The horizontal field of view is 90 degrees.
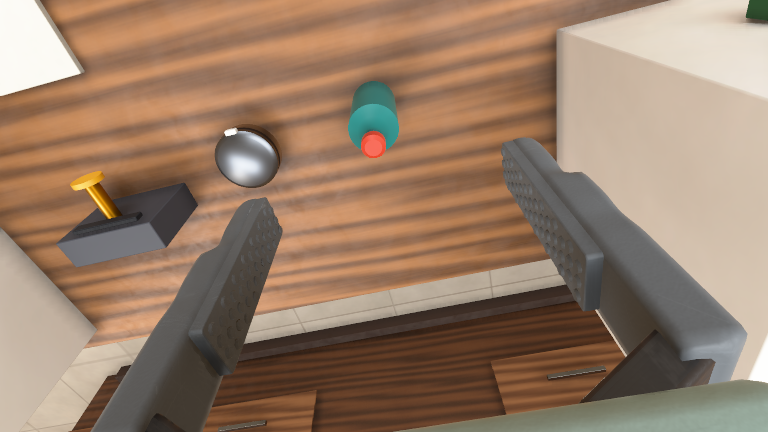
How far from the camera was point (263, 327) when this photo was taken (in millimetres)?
2043

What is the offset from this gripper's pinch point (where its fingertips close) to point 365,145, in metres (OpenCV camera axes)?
(-0.022, -0.075, 0.325)

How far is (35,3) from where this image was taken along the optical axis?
0.525m

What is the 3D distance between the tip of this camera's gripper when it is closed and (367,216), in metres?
0.599

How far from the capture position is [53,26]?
544 millimetres

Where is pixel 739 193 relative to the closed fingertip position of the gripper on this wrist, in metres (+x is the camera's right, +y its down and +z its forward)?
(0.276, -0.008, 0.166)

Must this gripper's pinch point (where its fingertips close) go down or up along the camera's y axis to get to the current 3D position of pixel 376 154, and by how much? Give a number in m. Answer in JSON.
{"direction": "up", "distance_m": 0.065}

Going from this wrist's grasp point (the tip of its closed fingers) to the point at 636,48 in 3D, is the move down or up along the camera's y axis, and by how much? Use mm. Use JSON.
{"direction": "up", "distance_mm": 168}

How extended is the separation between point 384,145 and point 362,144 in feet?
0.086

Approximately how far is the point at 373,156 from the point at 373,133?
0.027m

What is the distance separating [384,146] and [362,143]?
2.7cm

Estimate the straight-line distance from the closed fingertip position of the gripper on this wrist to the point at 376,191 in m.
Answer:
0.571

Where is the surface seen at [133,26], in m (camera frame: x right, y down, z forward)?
(-0.358, -0.271, 0.552)

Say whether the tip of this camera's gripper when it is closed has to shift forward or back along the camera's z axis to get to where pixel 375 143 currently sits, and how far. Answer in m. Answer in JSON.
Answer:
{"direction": "forward", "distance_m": 0.324}

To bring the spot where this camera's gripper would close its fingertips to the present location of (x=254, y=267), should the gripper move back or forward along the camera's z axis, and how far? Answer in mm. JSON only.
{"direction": "back", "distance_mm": 20}

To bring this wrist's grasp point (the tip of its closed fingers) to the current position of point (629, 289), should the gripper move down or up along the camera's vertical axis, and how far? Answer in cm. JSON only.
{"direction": "down", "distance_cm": 2.2}

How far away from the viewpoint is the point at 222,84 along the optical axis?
0.598m

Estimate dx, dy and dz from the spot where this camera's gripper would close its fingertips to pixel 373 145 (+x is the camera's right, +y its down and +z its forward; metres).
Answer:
(-0.013, -0.075, 0.325)

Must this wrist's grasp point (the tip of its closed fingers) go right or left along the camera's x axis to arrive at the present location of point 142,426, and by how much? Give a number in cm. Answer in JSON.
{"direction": "left", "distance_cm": 4.3}

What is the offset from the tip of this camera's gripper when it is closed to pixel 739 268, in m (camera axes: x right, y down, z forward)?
(0.290, 0.052, 0.182)
